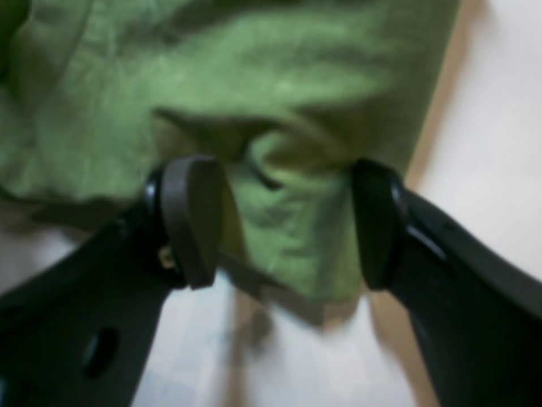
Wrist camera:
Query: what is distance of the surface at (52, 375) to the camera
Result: approximately 5.6 cm
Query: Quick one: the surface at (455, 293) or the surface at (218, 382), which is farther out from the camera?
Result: the surface at (218, 382)
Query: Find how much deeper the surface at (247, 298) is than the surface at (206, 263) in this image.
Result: approximately 5.4 cm
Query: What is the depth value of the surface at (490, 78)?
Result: approximately 13.0 cm
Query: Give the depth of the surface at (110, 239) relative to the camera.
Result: approximately 7.6 cm
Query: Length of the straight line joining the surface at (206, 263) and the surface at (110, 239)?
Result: approximately 2.6 cm
